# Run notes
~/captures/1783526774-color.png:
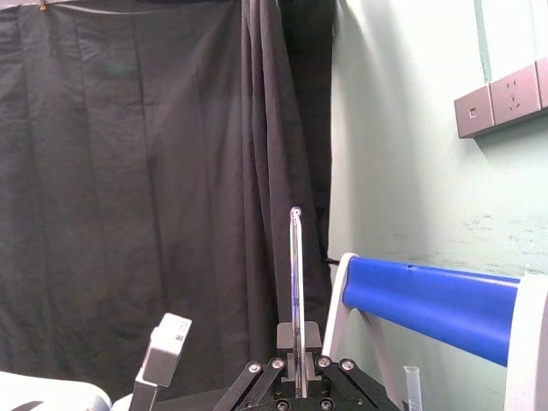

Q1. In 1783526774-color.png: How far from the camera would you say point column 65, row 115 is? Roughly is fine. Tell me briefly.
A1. Roughly 114 centimetres from the viewpoint.

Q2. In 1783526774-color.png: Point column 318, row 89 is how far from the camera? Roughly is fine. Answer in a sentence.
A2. Its depth is about 123 centimetres.

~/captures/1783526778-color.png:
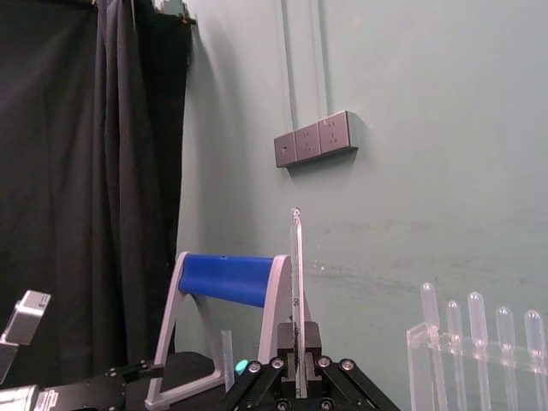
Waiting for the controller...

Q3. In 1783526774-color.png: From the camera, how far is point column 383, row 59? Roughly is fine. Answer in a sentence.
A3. Point column 383, row 59 sits about 101 centimetres away.

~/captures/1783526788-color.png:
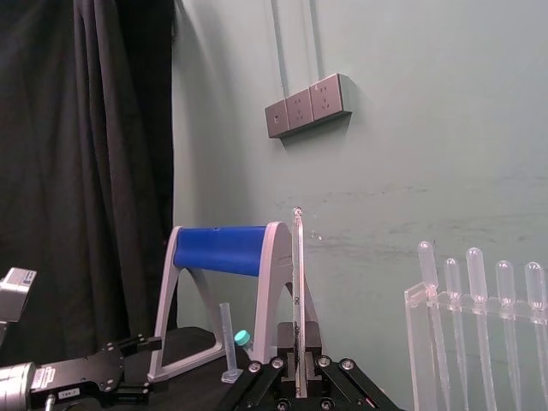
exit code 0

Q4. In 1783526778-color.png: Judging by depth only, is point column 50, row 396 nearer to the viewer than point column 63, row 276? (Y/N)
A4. Y.

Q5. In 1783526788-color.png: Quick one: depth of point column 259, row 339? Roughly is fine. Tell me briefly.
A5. Estimated at 42 centimetres.

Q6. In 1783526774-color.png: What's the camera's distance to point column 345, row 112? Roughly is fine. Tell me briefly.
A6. 124 centimetres.

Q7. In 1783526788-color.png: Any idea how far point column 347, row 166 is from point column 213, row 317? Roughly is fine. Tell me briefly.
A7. Roughly 46 centimetres in a straight line.

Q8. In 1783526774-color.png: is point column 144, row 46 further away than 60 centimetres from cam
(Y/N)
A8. Y.

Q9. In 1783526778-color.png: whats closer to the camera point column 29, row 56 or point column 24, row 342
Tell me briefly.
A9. Point column 24, row 342, it seems.

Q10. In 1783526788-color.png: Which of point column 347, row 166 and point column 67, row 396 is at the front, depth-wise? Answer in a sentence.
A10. Point column 67, row 396 is the nearer one.

